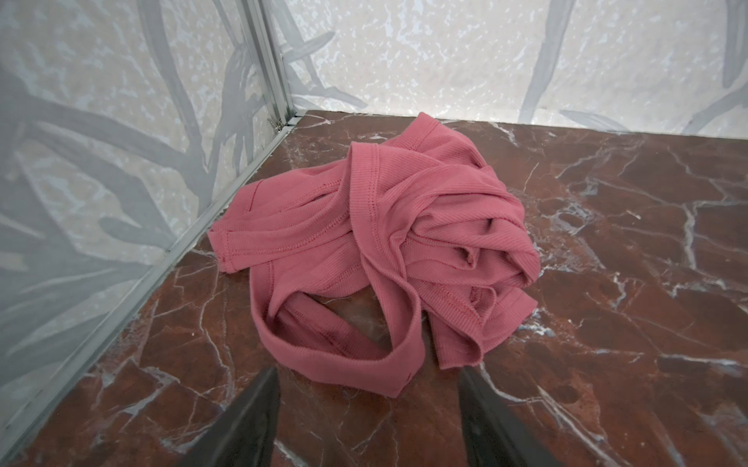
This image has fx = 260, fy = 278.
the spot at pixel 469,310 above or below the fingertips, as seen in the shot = above
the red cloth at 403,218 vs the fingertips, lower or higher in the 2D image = higher
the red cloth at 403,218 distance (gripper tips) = 0.11 meters
